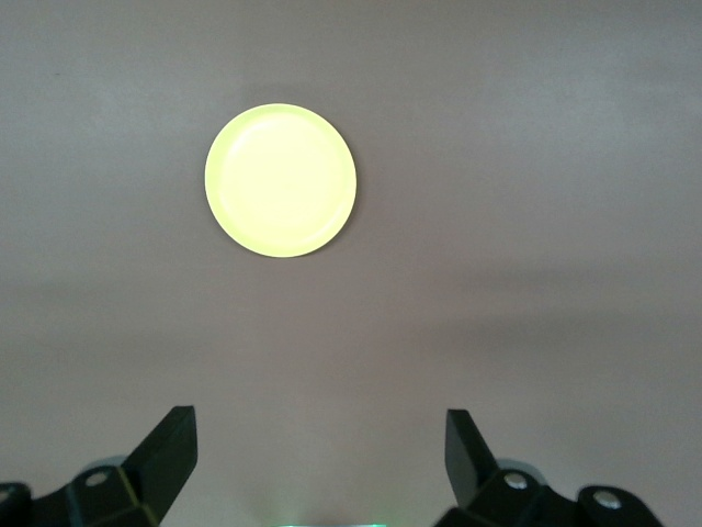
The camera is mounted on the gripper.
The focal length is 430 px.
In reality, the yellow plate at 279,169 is 18.6 centimetres wide.
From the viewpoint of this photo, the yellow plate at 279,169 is 53.1 centimetres away.
